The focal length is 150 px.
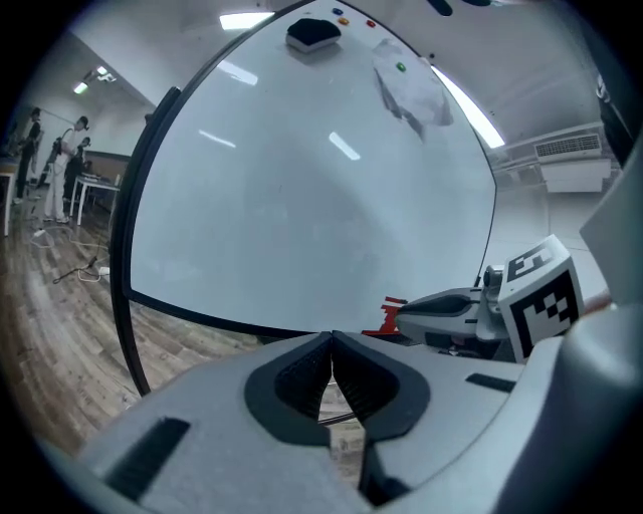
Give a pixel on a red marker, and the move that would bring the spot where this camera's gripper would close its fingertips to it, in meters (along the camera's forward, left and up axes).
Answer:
[388,317], offset (0.231, -0.140, -0.093)

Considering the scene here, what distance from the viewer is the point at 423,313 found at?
0.151 m

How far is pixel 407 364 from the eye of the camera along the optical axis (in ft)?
0.178

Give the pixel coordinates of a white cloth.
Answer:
[412,90]

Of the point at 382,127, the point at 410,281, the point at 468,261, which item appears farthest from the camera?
the point at 468,261

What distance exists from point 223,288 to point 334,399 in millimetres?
506

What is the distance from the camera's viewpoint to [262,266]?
0.688ft

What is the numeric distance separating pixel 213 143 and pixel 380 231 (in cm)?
30.0

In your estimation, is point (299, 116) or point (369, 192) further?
point (369, 192)

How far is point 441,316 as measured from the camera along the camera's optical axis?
0.131 metres

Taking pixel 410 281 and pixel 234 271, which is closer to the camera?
pixel 234 271

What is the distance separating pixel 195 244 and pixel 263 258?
98 millimetres

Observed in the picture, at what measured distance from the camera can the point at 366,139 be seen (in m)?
0.222

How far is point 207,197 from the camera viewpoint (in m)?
0.161

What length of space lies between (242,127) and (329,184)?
15.0 centimetres

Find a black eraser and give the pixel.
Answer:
(313, 32)

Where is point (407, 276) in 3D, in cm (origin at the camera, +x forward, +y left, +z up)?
(33.5, -18.9, -4.5)

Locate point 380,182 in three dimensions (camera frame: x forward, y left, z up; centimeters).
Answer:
(25.2, -9.6, 13.7)

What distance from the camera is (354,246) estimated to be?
0.853ft

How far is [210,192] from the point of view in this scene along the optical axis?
16.1 centimetres
